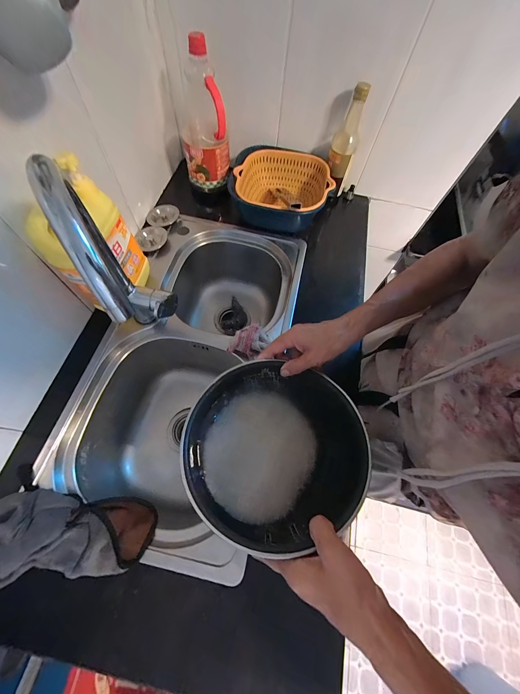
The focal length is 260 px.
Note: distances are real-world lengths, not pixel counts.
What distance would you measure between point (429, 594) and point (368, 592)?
1.315m

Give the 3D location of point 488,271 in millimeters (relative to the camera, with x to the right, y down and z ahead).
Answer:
(221, -73, 248)

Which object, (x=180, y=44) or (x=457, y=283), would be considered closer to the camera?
(x=457, y=283)

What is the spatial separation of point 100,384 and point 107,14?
725 mm

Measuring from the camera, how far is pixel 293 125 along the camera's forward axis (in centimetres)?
79.4

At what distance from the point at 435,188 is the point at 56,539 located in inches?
63.60

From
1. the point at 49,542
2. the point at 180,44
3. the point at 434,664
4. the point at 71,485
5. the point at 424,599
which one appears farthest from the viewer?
the point at 424,599

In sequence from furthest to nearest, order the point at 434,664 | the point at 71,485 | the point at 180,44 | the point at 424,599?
the point at 424,599, the point at 180,44, the point at 71,485, the point at 434,664

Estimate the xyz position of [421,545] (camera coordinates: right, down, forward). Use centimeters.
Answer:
(71.4, 87.5, 113.4)

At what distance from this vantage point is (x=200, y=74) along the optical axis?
1.829 ft

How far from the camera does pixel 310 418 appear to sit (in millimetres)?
436

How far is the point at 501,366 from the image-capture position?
0.229 metres

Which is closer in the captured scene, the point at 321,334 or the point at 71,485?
the point at 321,334

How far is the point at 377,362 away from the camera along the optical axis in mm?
428

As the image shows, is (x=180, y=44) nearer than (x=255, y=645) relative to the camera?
No

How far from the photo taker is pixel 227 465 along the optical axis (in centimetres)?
37.9

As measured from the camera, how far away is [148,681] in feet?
1.111

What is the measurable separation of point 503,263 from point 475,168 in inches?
38.27

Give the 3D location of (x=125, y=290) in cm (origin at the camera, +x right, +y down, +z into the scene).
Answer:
(-24.6, -10.3, 46.8)

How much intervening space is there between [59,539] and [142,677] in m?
0.211

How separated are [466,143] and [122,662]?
1.546 metres

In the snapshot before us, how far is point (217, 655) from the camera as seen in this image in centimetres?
35.5

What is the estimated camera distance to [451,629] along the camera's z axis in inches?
40.42
